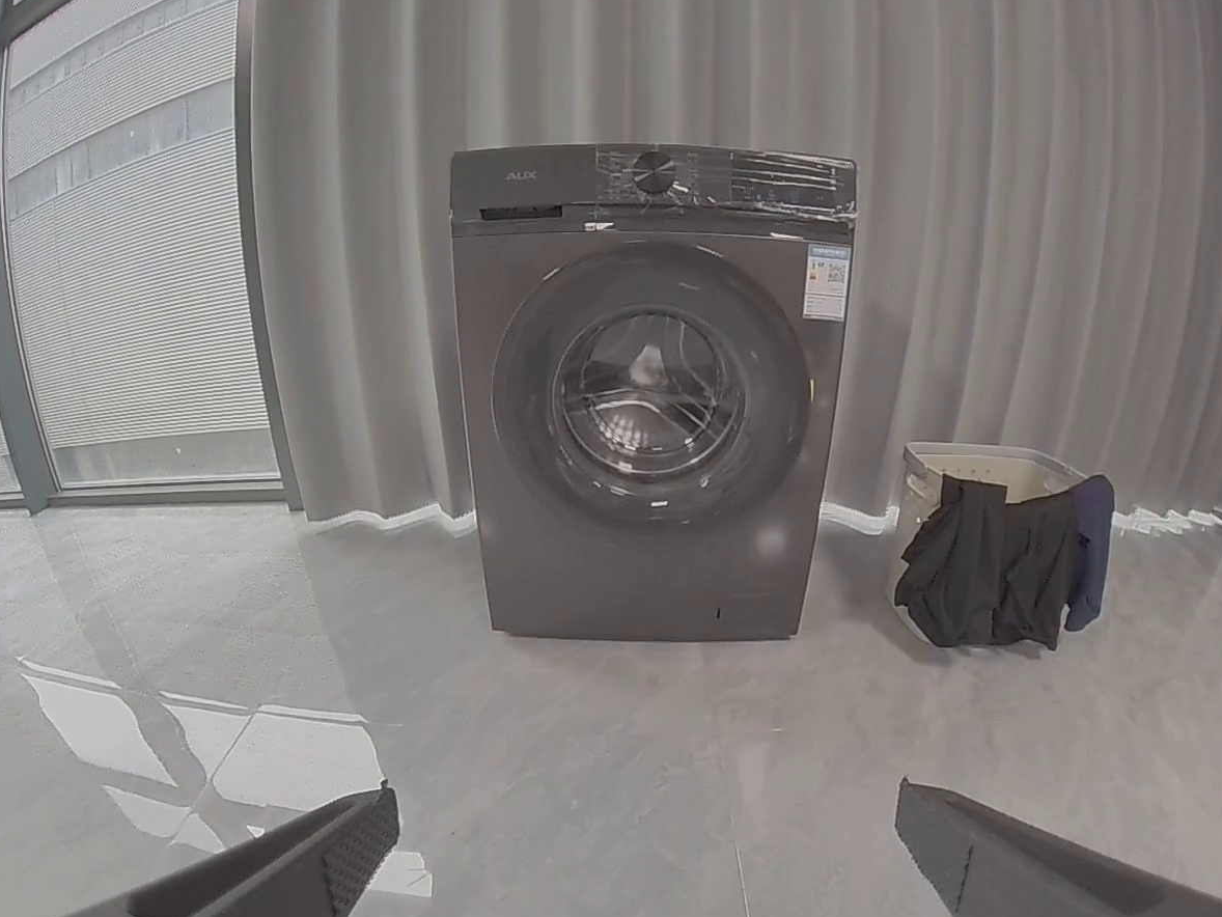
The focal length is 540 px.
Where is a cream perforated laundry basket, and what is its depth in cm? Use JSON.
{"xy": [1027, 472], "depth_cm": 105.7}
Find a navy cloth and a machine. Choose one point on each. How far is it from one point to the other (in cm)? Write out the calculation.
Navy cloth: pixel (1096, 494), depth: about 82.2 cm
Machine: pixel (647, 295), depth: about 74.2 cm
Difference across the image: about 89.1 cm
Depth difference = 82.2 - 74.2 = 8.0 cm
Distance = sqrt(difference across the image^2 + depth difference^2) = sqrt(89.1^2 + 8.0^2) = 89.5 cm
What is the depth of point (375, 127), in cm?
102.8
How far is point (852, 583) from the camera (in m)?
1.22
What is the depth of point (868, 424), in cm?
140.7
